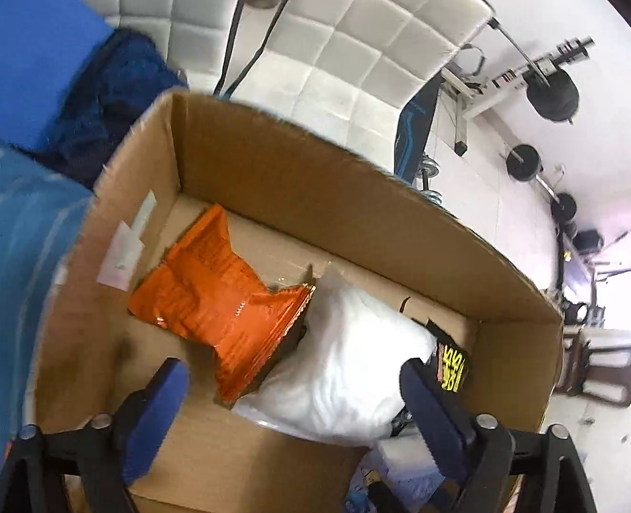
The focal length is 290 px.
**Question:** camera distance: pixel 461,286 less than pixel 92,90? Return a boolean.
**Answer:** true

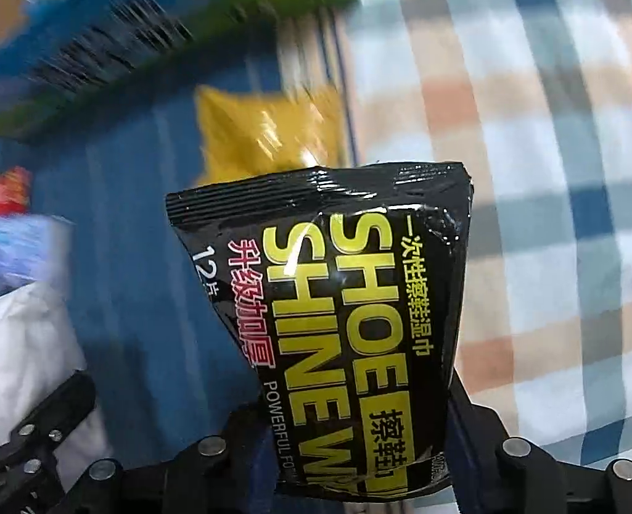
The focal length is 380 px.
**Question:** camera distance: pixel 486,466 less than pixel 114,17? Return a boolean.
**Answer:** true

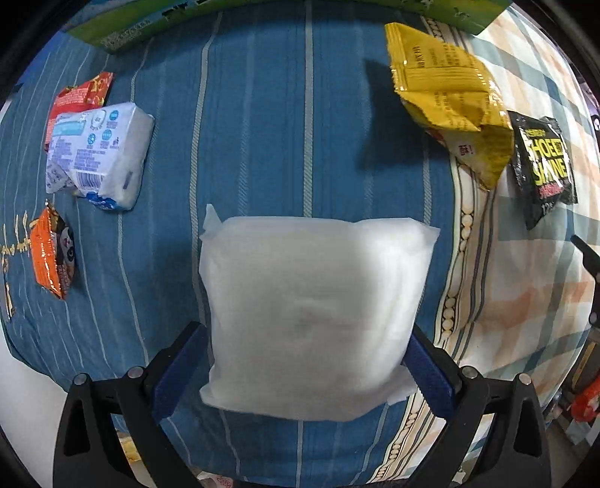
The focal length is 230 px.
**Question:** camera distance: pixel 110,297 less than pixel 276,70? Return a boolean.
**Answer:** false

